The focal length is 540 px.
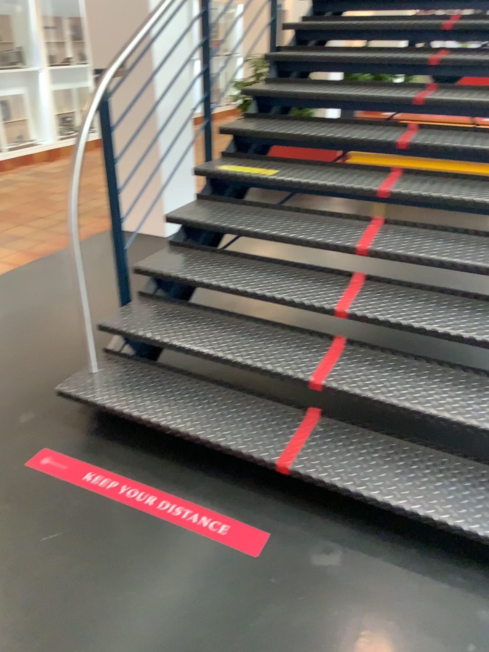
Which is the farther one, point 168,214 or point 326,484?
point 168,214

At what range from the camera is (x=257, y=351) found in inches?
86.5

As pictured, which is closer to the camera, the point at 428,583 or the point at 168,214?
the point at 428,583

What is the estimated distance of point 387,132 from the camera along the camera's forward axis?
2.86 m

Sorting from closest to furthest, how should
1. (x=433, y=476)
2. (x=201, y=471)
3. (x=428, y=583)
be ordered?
(x=428, y=583)
(x=433, y=476)
(x=201, y=471)

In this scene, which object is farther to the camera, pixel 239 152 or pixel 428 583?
pixel 239 152

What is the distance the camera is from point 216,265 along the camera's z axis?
102 inches

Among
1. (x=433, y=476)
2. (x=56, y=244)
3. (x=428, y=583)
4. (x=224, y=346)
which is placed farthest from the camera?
(x=56, y=244)

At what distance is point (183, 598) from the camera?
1.59 m

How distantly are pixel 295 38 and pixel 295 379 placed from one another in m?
2.67

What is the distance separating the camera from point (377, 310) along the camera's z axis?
2207mm

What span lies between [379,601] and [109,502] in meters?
0.96

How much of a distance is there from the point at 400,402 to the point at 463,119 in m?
1.68

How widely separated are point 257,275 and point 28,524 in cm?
136

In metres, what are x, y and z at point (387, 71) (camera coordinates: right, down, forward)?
(0.84, -1.44, 3.15)

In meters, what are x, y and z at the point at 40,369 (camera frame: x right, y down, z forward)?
(-1.02, 0.25, 2.71)

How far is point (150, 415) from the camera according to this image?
213 cm

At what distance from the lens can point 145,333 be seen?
7.78 feet

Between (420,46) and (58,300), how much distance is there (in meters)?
2.68

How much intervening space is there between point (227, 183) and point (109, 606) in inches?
82.2

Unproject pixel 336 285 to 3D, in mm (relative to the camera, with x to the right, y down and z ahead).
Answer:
(419, -152, 2441)

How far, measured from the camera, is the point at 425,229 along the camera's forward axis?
248cm

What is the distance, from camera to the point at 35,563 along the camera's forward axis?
1.70 meters
